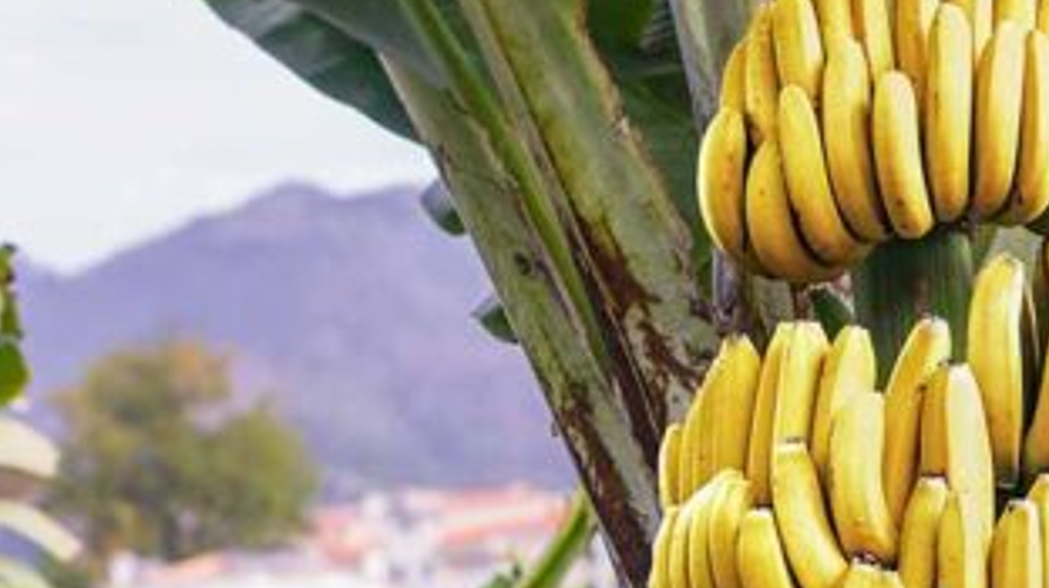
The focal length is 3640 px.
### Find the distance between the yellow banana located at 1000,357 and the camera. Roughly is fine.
2.18 meters.

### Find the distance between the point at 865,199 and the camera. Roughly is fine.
2.20 meters.

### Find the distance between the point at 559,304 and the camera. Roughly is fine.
2.48 meters.

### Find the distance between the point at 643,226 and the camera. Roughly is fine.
2.43 meters.

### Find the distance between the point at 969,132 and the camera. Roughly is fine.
2.20 meters.

